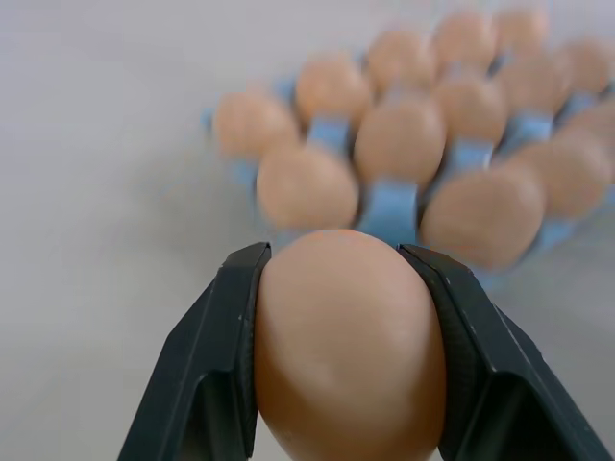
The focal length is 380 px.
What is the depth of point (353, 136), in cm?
16.8
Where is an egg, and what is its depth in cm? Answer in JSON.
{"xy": [400, 141], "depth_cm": 15.4}
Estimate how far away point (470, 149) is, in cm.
15.7
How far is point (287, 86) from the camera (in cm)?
18.4
